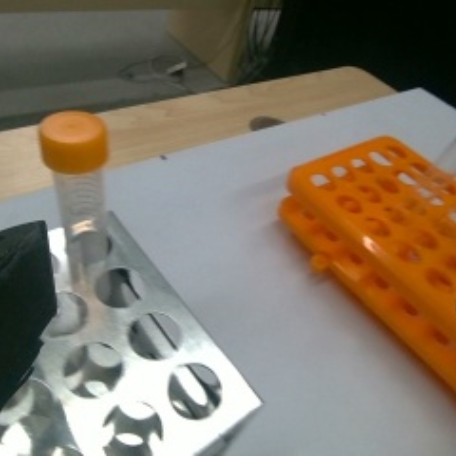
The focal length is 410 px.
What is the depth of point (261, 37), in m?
1.800
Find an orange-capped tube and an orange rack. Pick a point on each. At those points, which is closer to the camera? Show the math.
Orange-capped tube: pixel (75, 141), depth ≈ 12.2 cm
Orange rack: pixel (382, 225), depth ≈ 25.4 cm
Depths: 12.2 < 25.4
Answer: orange-capped tube
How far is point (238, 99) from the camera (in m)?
0.466
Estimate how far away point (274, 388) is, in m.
0.218
